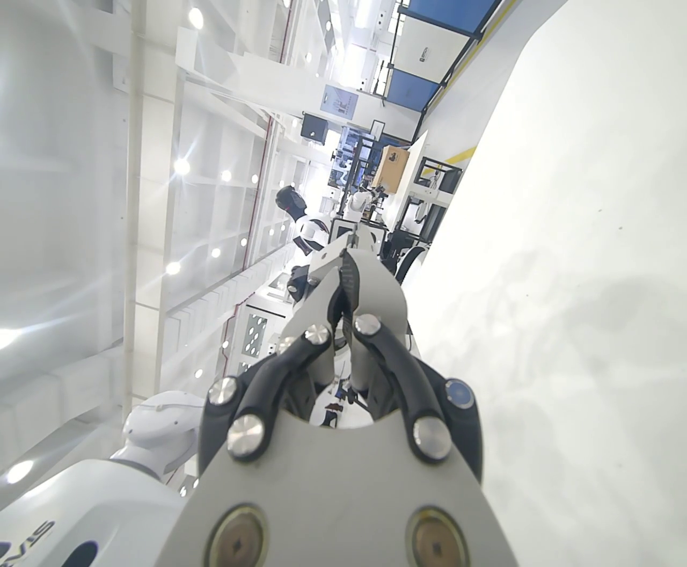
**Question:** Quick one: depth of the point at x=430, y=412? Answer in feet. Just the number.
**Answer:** 0.2

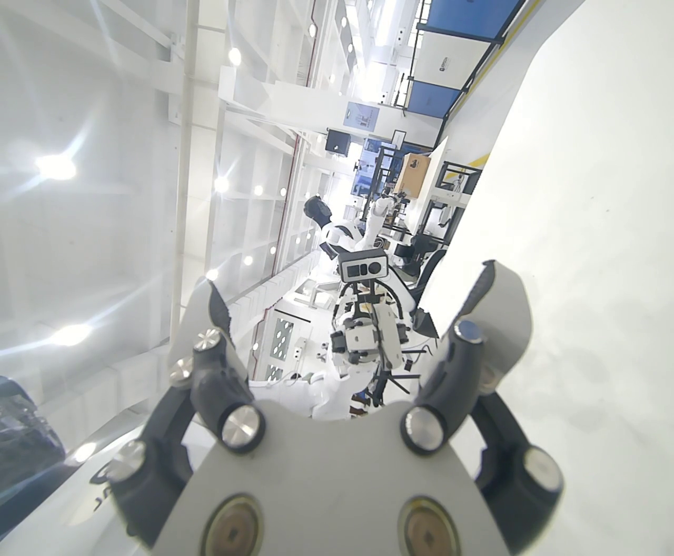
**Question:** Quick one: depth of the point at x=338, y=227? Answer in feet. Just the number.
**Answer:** 6.1

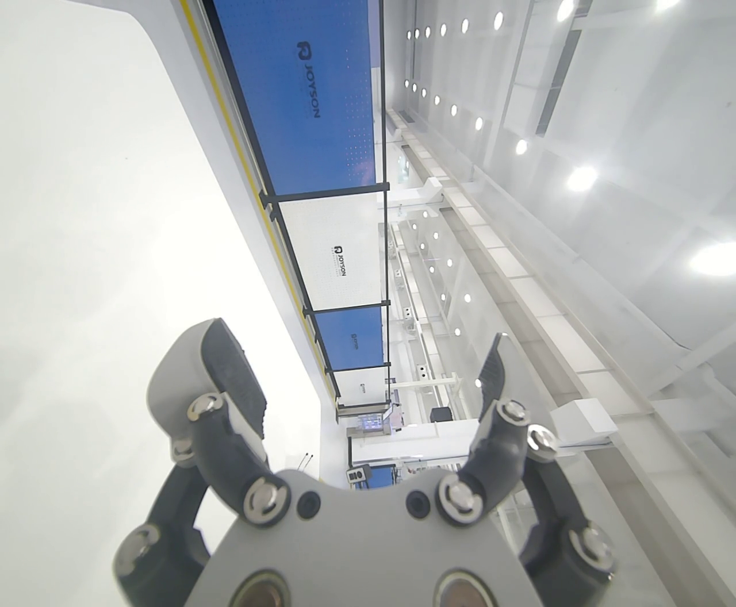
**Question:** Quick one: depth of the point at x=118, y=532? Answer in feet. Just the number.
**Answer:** 0.6

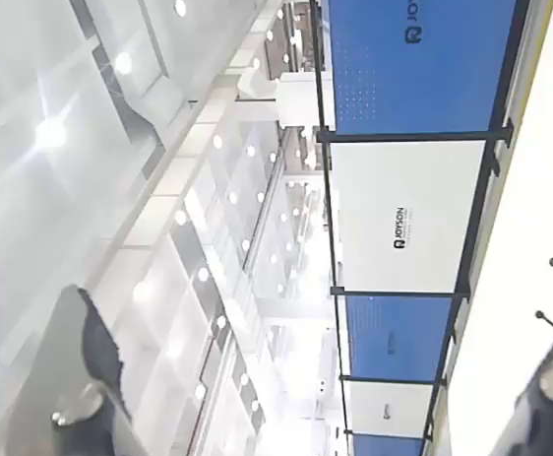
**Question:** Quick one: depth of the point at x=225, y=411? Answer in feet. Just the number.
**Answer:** 18.9

